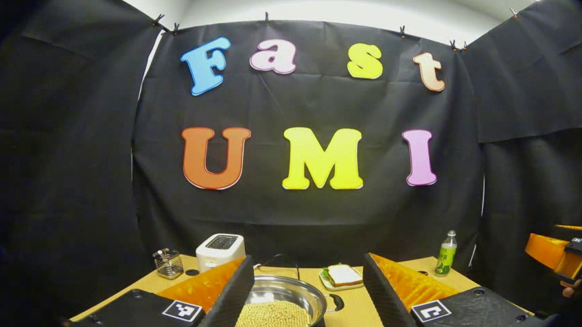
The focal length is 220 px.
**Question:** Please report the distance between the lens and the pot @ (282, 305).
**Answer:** Approximately 47.1 cm

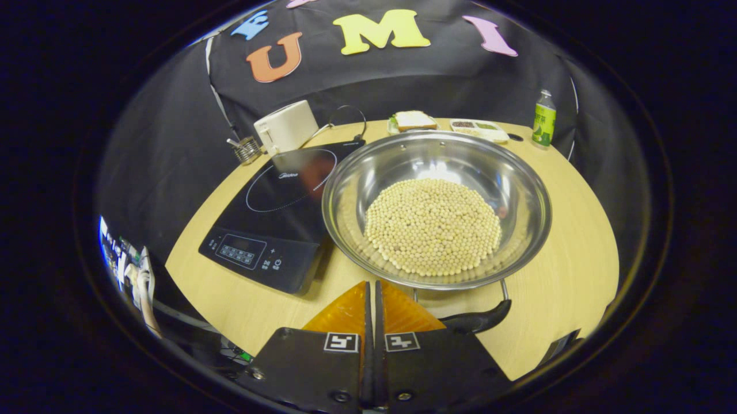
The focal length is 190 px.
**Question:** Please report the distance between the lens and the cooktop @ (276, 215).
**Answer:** Approximately 25.1 cm

